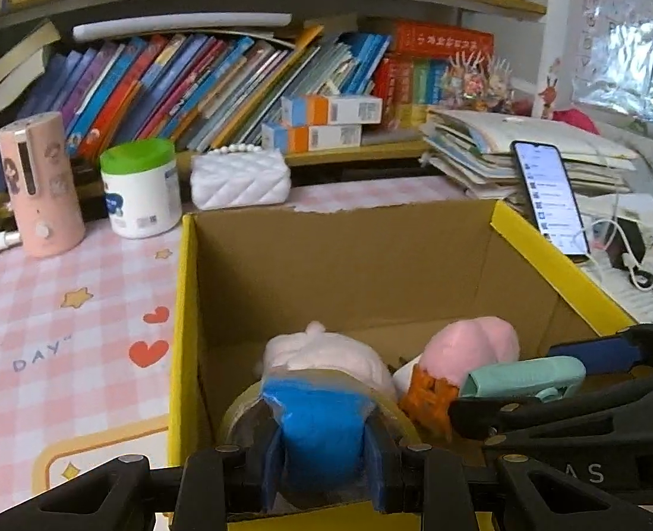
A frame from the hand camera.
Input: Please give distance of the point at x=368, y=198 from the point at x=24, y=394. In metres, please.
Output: about 0.487 metres
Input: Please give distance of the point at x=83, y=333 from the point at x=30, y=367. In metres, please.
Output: about 0.060 metres
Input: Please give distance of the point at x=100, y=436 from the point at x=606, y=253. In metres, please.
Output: about 0.599 metres
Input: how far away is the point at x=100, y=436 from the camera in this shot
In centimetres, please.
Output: about 26.5 centimetres
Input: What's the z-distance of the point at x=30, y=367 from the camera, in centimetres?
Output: about 31.4 centimetres
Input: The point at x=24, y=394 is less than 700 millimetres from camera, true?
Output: yes
